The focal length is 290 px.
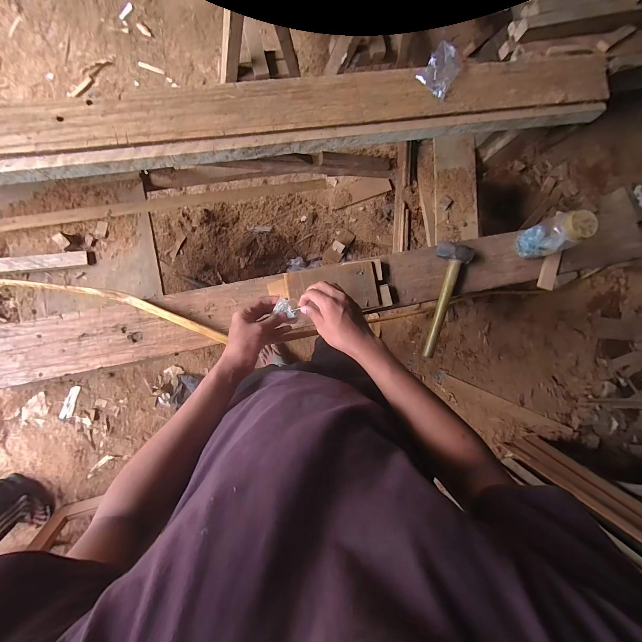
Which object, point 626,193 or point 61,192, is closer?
point 61,192

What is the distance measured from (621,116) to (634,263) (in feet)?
2.039

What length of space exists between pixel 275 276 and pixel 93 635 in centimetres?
61.3

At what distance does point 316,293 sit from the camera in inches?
19.12

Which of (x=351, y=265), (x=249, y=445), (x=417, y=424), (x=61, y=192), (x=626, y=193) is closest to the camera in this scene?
(x=249, y=445)

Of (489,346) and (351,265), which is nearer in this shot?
(351,265)

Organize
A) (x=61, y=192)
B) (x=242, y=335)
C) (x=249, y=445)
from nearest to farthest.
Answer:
1. (x=249, y=445)
2. (x=242, y=335)
3. (x=61, y=192)

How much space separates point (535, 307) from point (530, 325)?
99mm

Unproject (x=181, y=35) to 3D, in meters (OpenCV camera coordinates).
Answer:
(-0.620, -1.268, 1.267)

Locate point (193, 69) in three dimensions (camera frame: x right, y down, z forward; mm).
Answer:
(-576, -1139, 1295)

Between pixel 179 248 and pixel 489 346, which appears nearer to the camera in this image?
pixel 179 248

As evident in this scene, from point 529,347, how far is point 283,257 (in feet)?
4.398

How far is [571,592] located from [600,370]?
184.2 centimetres

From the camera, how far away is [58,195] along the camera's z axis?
89.4 centimetres

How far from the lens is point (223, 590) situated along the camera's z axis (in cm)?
16.6

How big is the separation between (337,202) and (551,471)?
67.40 inches

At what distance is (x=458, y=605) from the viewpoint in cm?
16.3

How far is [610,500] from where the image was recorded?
1.275 metres

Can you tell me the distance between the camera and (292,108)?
0.706 meters

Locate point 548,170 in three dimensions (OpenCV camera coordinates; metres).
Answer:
(1.068, -0.705, 1.341)

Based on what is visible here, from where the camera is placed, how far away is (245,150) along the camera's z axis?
0.721 meters

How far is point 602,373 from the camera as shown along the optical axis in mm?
1483

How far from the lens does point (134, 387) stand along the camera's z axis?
4.299 ft
